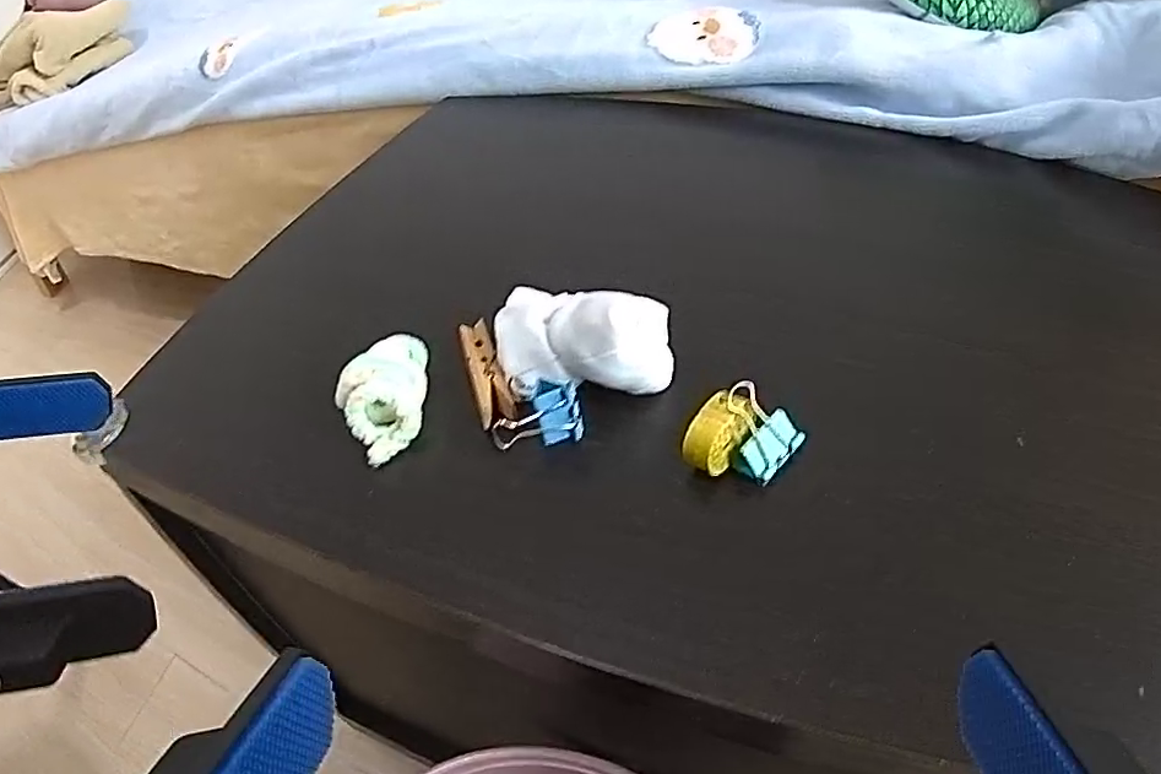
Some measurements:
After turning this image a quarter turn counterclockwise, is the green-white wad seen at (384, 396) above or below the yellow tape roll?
below
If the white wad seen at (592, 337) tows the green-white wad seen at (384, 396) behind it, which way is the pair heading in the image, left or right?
right
